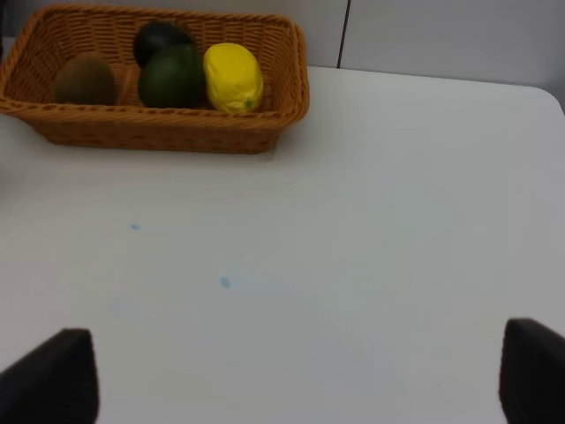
**Question:** How far is the orange basket at <160, 132> from me, looking through this camera (inches)? Roughly is fine.
**Answer:** Roughly 21 inches.

**Question:** When you look at this picture and think about how far things are from the camera, which would you say is nearer, the point at <503, 398> or the point at <114, 128>?
**Answer:** The point at <503, 398>.

**Question:** The point at <252, 125> vs the point at <466, 410>, which is nearer the lens?
**Answer:** The point at <466, 410>.

**Question:** Is the point at <215, 151> at less than 10 inches from the camera? True or false?
**Answer:** False.

**Question:** closer to camera: the point at <418, 144> or the point at <305, 293>?
**Answer:** The point at <305, 293>.

**Question:** Checking: how far is the point at <252, 125> from the orange basket at <160, 132> (inches)? Roughly is fine.
**Answer:** Roughly 4 inches.

